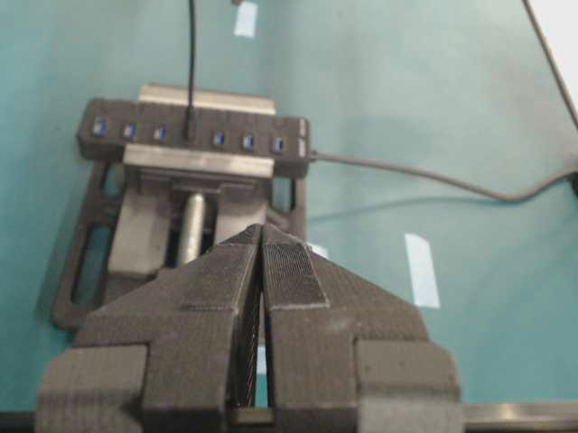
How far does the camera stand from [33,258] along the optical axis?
0.367m

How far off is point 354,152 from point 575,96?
0.234 m

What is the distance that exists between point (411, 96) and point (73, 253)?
1.038ft

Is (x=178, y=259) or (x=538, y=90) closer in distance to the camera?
(x=178, y=259)

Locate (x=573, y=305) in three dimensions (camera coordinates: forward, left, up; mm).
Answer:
(399, -206, -65)

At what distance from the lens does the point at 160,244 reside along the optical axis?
1.174 ft

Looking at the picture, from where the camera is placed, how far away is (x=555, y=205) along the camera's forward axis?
454 millimetres

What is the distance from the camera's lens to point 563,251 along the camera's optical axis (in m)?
0.427

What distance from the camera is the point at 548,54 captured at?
0.574 meters

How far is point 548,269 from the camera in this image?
415 millimetres

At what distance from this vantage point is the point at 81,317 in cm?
33.8

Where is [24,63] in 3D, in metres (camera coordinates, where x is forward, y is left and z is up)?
(0.472, 0.209, 0.123)

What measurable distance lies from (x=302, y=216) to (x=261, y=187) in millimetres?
46

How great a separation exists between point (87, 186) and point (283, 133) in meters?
0.143

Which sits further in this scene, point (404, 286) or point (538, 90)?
point (538, 90)

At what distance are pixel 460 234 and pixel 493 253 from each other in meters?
0.027

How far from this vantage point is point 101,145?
366 mm

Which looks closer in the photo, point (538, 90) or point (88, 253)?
point (88, 253)

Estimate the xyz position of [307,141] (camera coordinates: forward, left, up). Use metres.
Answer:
(0.388, -0.020, 0.048)

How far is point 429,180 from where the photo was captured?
1.482ft

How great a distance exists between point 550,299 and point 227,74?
0.311 m
